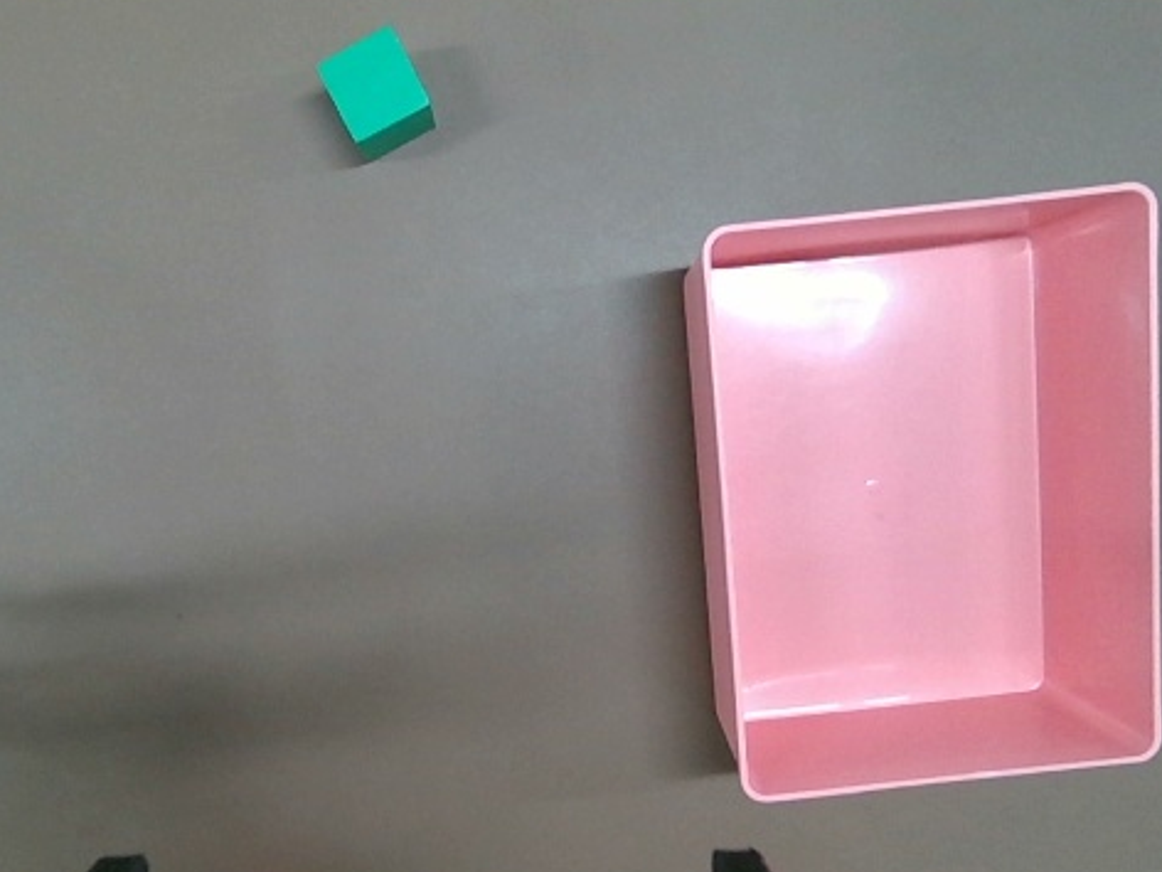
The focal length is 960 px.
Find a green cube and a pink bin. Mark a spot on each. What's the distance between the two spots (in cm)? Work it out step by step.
Green cube: pixel (372, 82), depth ≈ 53.4 cm
Pink bin: pixel (924, 380), depth ≈ 60.5 cm
Difference across the image ≈ 37.7 cm
Depth difference = 60.5 - 53.4 = 7.1 cm
Distance = √(difference across the image² + depth difference²) = √(37.7² + 7.1²) = 38.4 cm
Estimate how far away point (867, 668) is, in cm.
63.3
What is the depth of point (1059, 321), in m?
0.581
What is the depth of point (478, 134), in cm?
58.3
